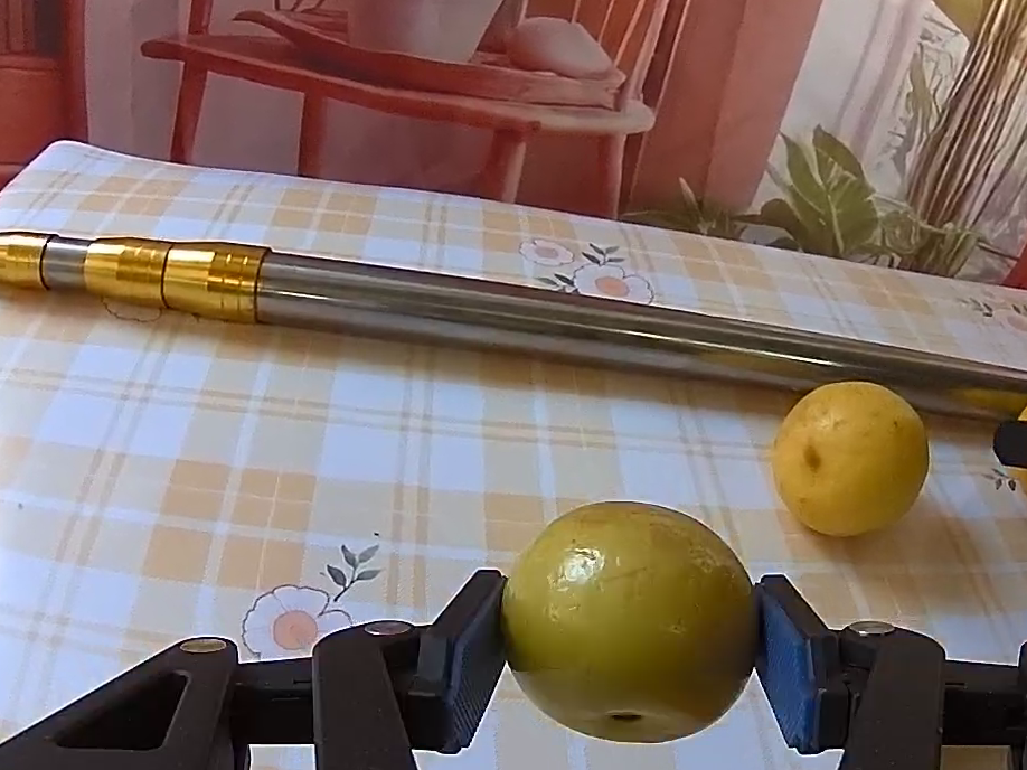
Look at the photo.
For the yellow lemon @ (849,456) to be deleted by the crop, which half of the frame should be trimmed off, left or right? Right.
Between the yellow lemon and the image centre, which has the larger pixel x-coordinate, the object or the centre? The object.
